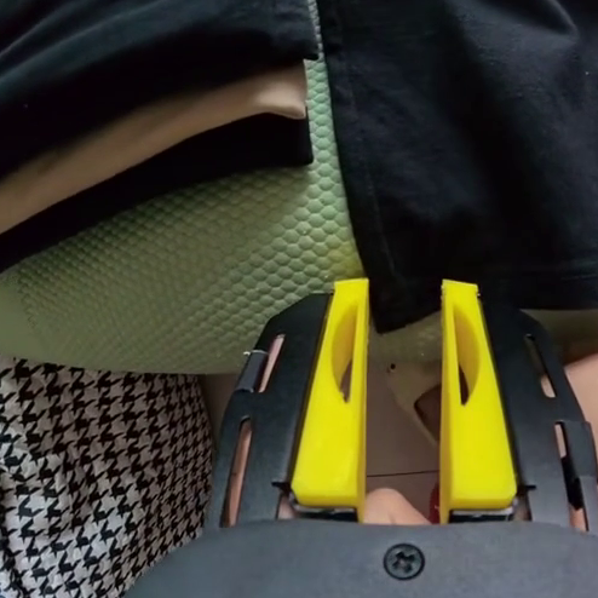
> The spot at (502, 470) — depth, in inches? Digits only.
2.3
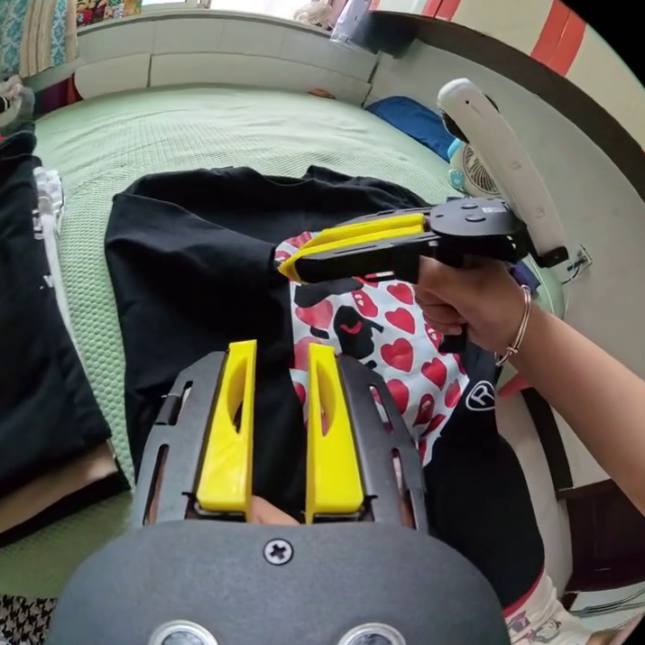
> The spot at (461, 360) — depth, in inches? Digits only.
12.3
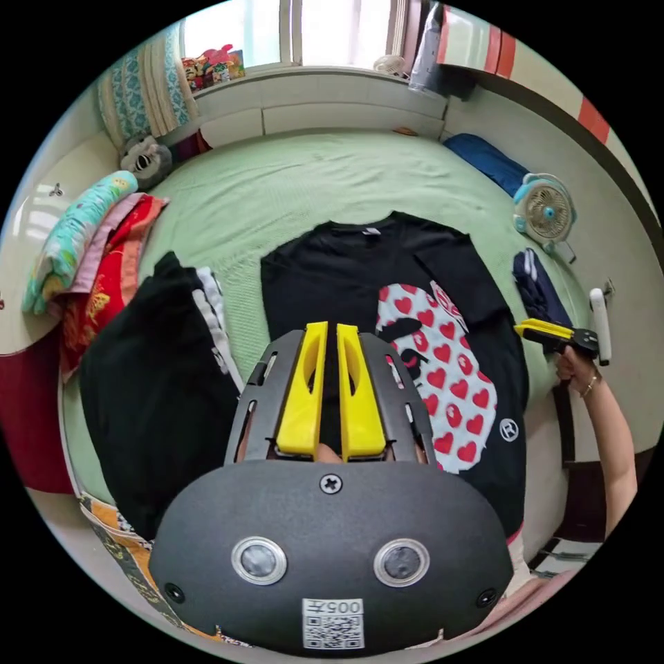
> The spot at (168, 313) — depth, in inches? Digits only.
7.3
